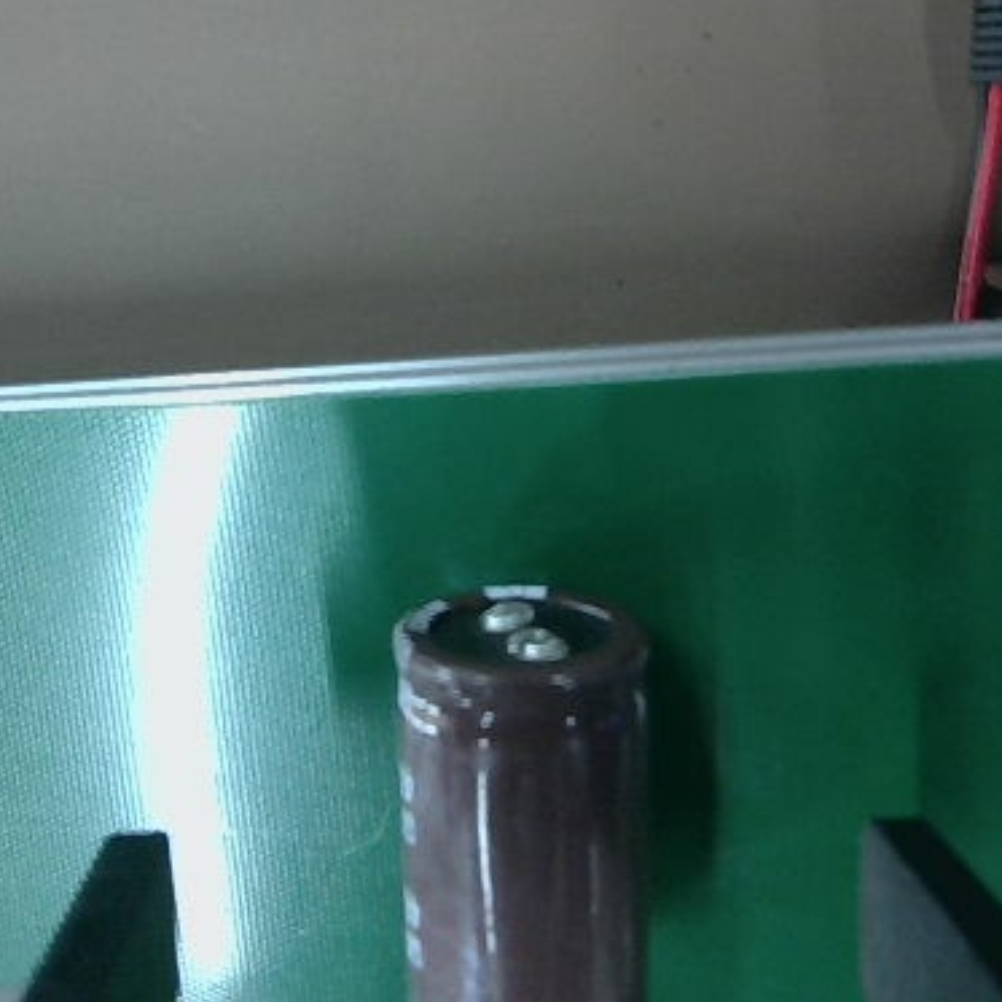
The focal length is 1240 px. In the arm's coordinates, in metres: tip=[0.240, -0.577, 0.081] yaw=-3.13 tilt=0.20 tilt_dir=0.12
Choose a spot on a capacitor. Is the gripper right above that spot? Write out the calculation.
Capacitor: at (525, 834)
Where the gripper would land: (511, 861)
Error right in the picture ≈ 0.003 m
Error up in the picture ≈ 0.009 m
Picture right, in the arm's axes = (cos(yaw), sin(yaw)) = (cos(-3.13), sin(-3.13)) = (-1.000, -0.012)
Picture up, in the arm's axes = (-sin(yaw), cos(yaw)) = (0.012, -1.000)
Move = error right * picture right + error up * picture up = 0.003 * (-1.000, -0.012) + 0.009 * (0.012, -1.000) = (-0.003, -0.009) m
New position = tip + move = (0.240, -0.577) + (-0.003, -0.009) = (0.237, -0.586) m
Distance to move = sqrt((-0.003)^2 + (-0.009)^2) = 0.009 m
Lined up (within 0.02 m)? 0.009 < 0.02, so yes
